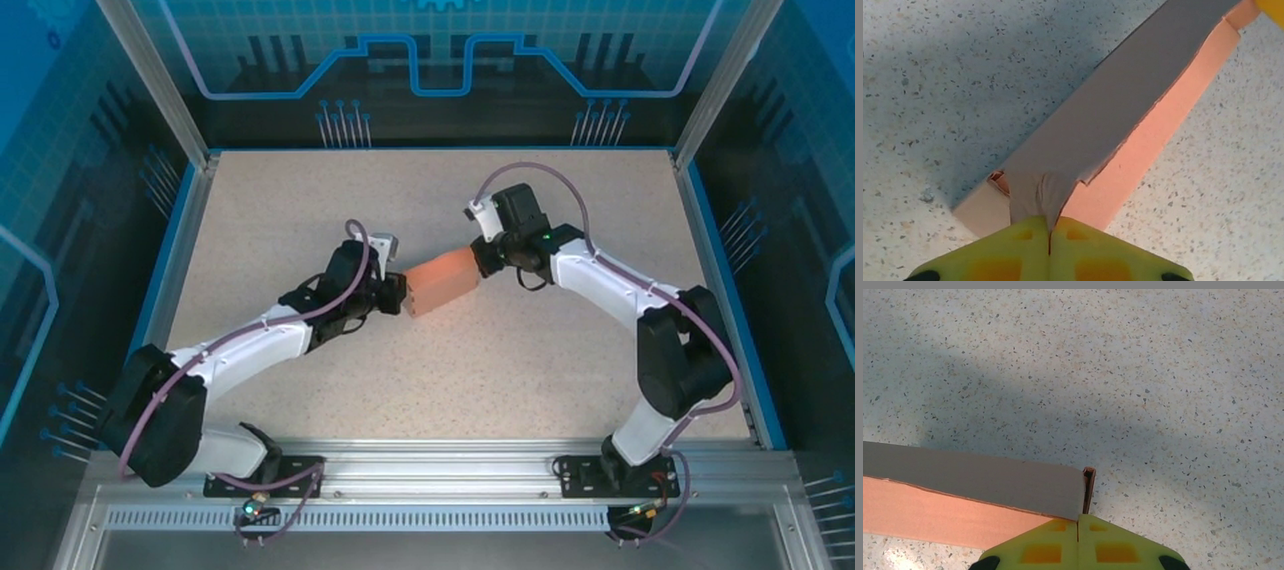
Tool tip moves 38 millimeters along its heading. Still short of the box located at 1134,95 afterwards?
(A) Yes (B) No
A

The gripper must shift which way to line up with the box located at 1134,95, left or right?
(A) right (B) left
A

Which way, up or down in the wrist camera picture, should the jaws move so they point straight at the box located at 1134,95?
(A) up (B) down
A

